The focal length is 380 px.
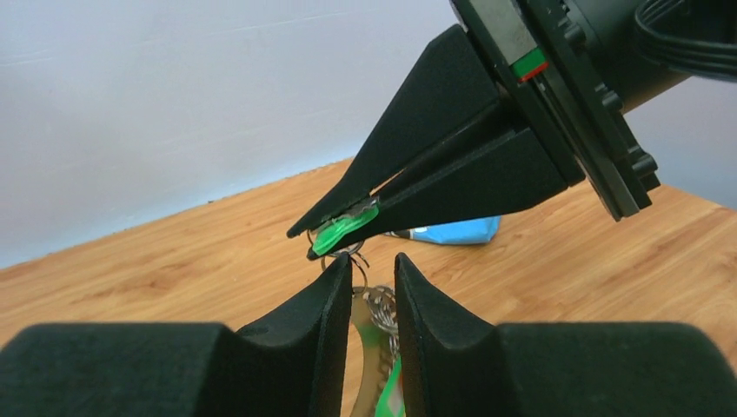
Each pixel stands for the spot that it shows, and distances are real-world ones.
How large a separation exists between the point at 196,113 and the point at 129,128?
9.2cm

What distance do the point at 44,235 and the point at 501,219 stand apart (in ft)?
2.09

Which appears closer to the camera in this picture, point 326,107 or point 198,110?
point 198,110

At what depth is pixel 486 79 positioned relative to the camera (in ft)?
0.30

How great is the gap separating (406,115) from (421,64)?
0.01m

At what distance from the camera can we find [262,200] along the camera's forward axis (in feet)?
1.94

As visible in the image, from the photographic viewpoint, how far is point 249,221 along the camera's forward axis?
1.787 ft

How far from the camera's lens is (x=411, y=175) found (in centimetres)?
10.7

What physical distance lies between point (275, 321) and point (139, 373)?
50 mm

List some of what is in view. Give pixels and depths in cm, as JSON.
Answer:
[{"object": "flat green tag", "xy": [341, 231], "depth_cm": 11.5}]

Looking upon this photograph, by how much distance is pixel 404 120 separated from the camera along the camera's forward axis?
0.10m

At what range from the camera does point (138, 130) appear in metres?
0.53

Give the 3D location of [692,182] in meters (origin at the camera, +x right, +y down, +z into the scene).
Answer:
(0.469, -0.045, 0.549)

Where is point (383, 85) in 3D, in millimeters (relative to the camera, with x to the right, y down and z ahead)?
(16, -234, 693)

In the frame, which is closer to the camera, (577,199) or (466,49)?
(466,49)

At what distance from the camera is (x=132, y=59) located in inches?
19.29

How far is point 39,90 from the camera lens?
45.9 cm

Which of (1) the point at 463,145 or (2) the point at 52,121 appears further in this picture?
(2) the point at 52,121
